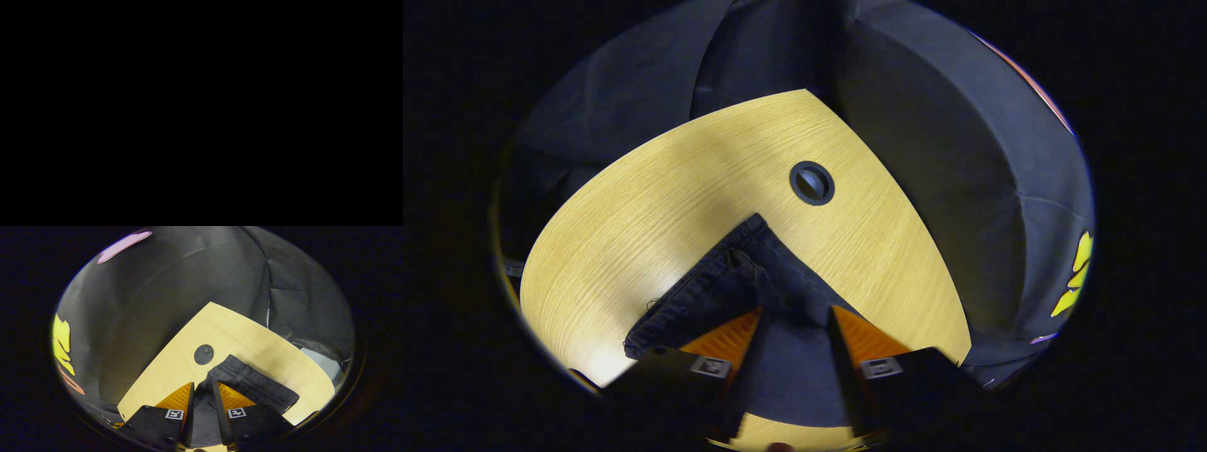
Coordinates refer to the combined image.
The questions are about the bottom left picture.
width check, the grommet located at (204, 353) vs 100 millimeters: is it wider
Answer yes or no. No.
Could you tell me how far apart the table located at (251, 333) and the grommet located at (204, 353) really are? 0.126 meters.
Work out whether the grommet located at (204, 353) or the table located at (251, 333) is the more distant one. The grommet.
